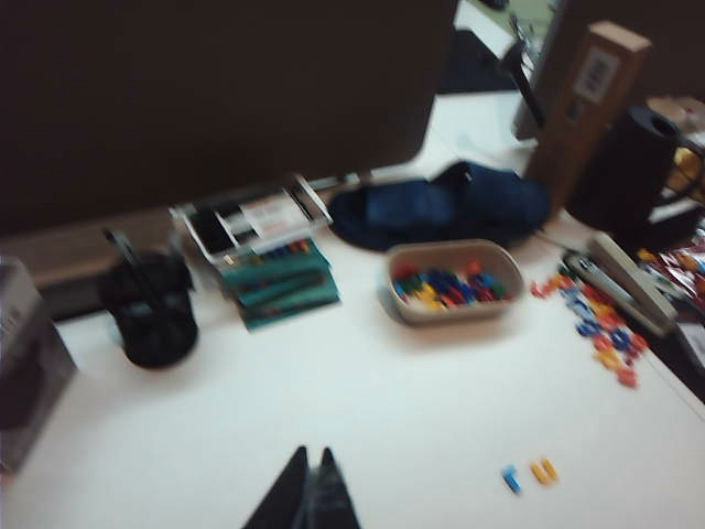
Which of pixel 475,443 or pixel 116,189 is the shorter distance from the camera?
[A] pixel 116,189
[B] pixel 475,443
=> B
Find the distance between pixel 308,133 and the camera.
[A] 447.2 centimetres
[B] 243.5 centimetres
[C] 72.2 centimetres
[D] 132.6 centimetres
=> C
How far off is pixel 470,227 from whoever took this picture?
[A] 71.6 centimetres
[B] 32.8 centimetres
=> A
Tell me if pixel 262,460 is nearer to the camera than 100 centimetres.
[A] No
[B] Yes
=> B
